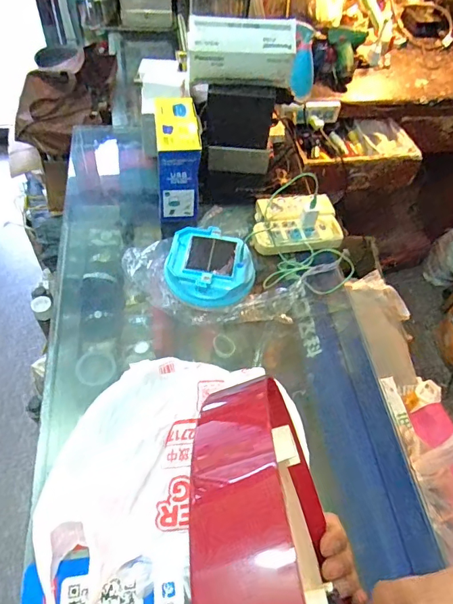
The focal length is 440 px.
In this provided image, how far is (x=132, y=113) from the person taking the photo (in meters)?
1.274

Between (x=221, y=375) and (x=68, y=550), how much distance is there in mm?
332

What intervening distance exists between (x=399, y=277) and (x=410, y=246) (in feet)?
0.513

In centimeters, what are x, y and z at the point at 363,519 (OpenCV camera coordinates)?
(21.9, 34.8, 70.3)

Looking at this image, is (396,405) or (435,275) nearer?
(396,405)

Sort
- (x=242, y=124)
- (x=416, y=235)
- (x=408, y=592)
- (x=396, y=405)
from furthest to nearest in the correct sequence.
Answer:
(x=416, y=235), (x=396, y=405), (x=242, y=124), (x=408, y=592)

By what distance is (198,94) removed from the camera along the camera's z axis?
1148 mm

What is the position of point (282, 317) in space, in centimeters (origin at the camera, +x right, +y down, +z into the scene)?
(10.8, 3.1, 85.1)

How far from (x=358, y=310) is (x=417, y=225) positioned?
3.251 ft

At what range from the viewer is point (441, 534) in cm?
88.0

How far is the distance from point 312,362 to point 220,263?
266mm

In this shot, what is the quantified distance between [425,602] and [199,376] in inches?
21.09

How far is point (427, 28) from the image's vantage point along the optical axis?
1742mm

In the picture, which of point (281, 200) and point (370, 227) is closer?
point (281, 200)

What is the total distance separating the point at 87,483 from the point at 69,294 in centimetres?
49.6

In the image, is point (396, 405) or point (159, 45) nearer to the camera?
point (396, 405)

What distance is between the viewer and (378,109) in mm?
1441

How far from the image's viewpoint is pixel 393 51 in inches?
63.21

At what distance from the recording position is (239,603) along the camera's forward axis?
0.145 m

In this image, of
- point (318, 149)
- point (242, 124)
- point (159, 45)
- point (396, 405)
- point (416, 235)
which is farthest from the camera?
point (416, 235)

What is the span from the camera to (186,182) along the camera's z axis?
0.928 meters

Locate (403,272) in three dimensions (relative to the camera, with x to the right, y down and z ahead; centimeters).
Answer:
(84.4, -14.0, 209.9)

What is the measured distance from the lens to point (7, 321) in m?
1.787
